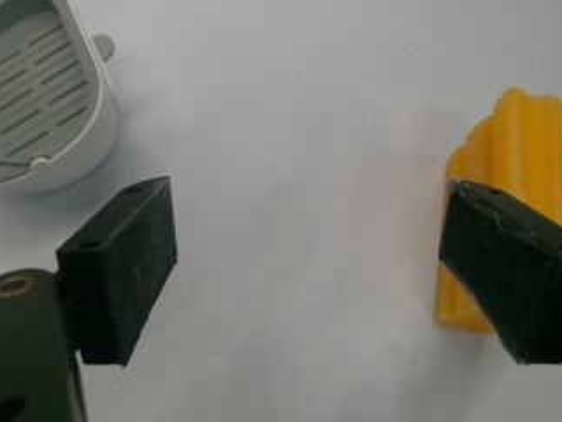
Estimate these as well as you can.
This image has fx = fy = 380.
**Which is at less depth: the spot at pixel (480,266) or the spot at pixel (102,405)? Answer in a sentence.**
Weighing the spot at pixel (480,266) against the spot at pixel (102,405) for camera distance, the nearer is the spot at pixel (480,266).

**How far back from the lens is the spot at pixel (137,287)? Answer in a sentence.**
Along the camera's viewing axis, the spot at pixel (137,287) is 85 millimetres out.

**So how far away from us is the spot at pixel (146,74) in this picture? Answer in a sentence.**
The spot at pixel (146,74) has a depth from the camera of 268 millimetres.

